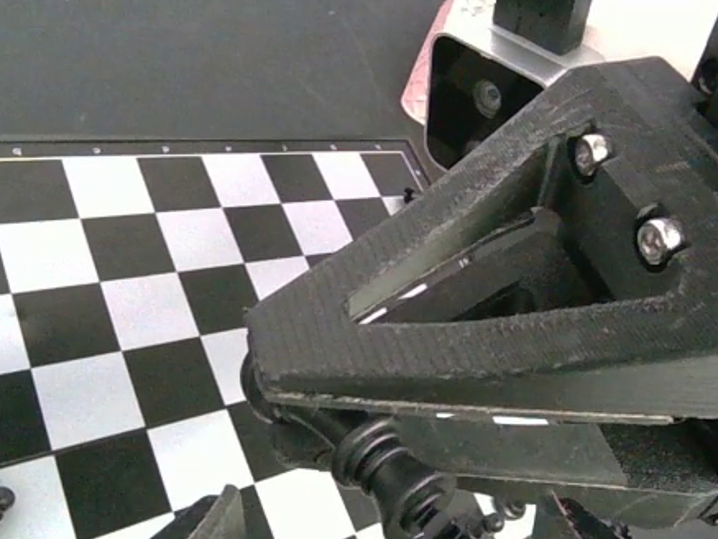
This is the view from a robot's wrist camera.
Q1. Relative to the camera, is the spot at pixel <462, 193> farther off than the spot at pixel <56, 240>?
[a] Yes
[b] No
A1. b

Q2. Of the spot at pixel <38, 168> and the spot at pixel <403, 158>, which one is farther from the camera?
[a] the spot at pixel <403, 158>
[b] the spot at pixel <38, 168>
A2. a

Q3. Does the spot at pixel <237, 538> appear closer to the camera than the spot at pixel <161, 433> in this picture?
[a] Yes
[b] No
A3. a

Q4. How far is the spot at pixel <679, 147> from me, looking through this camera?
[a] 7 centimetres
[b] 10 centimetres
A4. b

